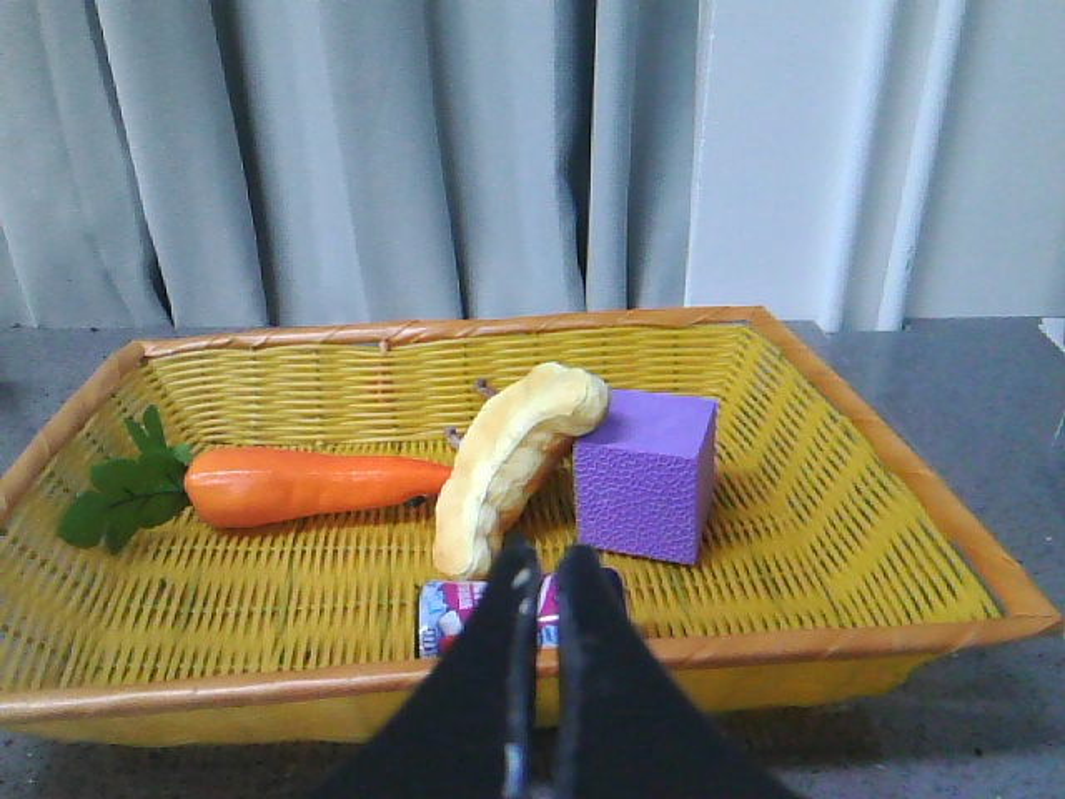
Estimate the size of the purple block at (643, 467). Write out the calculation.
True span ≈ 8.1 cm
Opposite edges: (634, 555), (651, 394)
Span in the image = √((651 − 634)² + (555 − 394)²) = 162 px
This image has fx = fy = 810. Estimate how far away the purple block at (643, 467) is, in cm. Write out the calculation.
Depth = focal length × true span ÷ span in the image = 810 × 8.1 ÷ 162 = 40.5 cm
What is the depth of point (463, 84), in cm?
62.4
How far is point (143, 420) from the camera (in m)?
0.435
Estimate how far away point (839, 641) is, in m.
0.264
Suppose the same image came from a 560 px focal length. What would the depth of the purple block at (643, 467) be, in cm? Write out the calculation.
Depth = focal length × true span ÷ span in the image = 560 × 8.1 ÷ 162 = 28.0 cm
